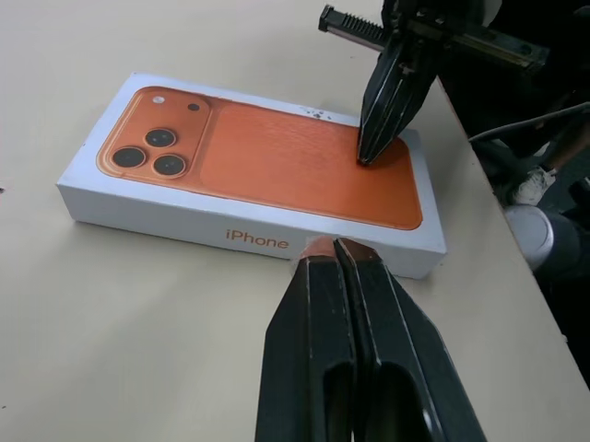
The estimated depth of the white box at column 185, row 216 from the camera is 16.2 cm.
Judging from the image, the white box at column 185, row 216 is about 17.7 cm long.
